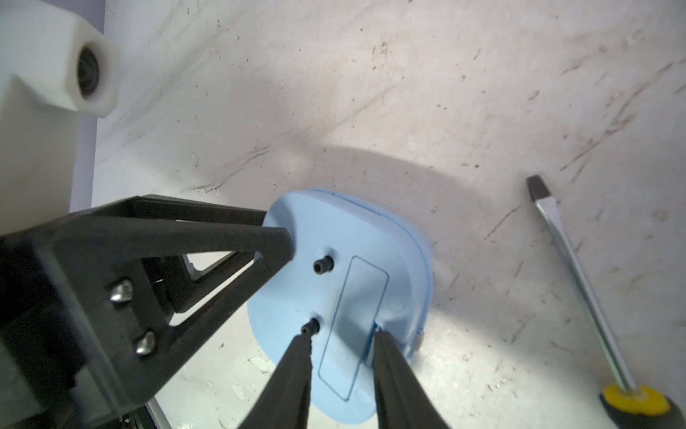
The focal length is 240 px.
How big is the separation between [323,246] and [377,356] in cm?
4.6

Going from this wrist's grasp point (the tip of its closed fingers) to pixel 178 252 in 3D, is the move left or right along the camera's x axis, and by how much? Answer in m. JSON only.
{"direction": "left", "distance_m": 0.061}

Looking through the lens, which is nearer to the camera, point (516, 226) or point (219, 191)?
point (516, 226)

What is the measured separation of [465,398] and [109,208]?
187 millimetres

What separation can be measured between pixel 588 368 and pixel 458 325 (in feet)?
0.148

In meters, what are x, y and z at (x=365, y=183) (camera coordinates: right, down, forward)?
(0.016, -0.014, 0.140)

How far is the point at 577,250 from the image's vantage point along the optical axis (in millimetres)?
93

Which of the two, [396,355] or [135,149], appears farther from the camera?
[135,149]

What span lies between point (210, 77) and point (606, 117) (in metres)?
0.274

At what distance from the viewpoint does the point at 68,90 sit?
8.7 cm

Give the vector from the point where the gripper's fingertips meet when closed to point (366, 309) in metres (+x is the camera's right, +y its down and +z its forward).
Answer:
(0.011, -0.013, 0.003)

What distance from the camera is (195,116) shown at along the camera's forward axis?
24.2 cm

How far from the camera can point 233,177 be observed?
20.9cm

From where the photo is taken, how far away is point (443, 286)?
0.119 m

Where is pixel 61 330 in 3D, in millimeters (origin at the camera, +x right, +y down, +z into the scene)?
(-88, 36, 77)

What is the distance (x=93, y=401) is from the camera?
82 mm

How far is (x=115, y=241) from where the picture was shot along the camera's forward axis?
8.0cm

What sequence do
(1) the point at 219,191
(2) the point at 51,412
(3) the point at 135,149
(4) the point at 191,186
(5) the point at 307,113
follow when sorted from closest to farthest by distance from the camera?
(2) the point at 51,412 < (5) the point at 307,113 < (1) the point at 219,191 < (4) the point at 191,186 < (3) the point at 135,149

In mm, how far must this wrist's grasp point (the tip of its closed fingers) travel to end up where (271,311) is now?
49

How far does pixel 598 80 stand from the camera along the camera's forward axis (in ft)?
0.292

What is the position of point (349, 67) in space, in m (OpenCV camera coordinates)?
(0.007, -0.079, 0.145)

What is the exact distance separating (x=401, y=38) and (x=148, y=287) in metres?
0.159

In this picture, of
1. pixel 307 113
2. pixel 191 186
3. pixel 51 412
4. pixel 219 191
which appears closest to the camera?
pixel 51 412

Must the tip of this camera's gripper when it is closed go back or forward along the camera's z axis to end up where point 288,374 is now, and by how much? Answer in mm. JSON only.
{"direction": "back", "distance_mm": 23}

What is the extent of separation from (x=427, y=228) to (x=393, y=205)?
21 millimetres

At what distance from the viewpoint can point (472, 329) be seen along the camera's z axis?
112 millimetres

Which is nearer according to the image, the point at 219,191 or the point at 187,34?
the point at 219,191
